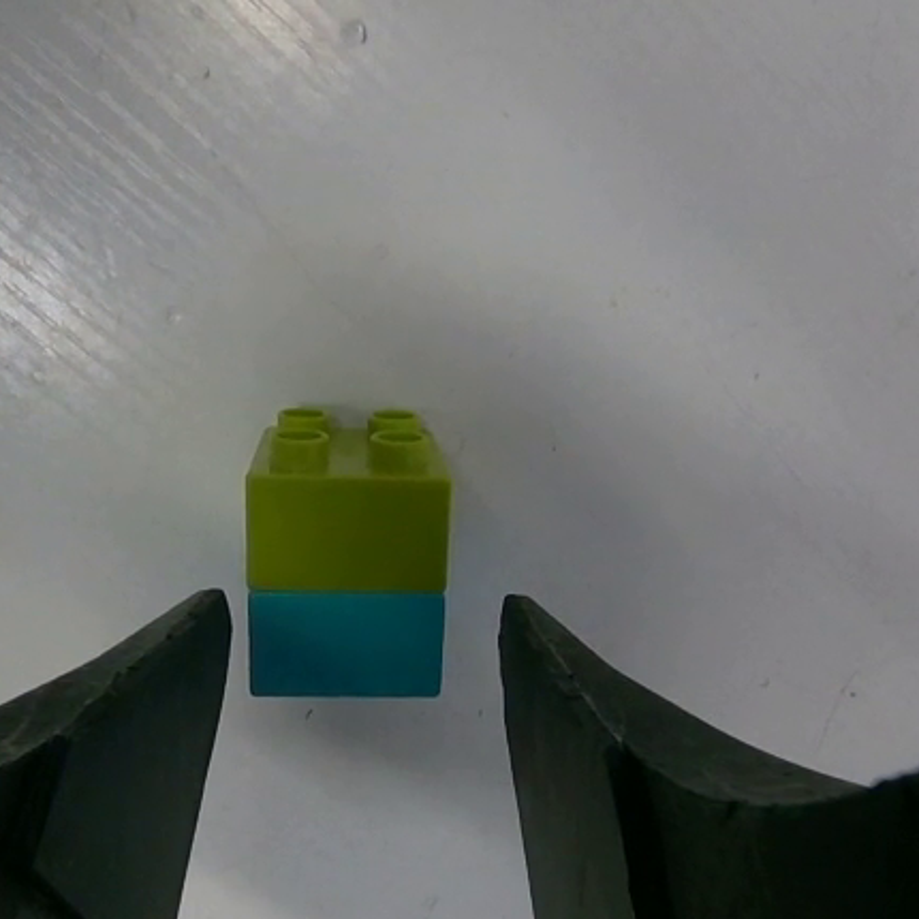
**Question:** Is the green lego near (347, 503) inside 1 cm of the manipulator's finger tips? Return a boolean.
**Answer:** False

